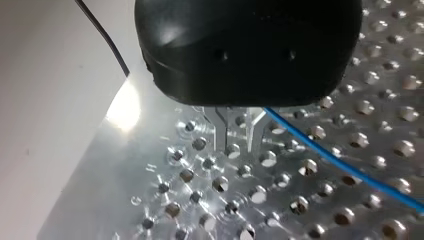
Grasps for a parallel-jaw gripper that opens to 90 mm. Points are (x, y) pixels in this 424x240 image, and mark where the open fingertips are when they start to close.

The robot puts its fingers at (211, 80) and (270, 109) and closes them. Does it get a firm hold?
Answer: No

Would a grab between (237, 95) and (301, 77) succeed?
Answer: No

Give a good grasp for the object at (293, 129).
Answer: [[262, 156], [304, 99]]

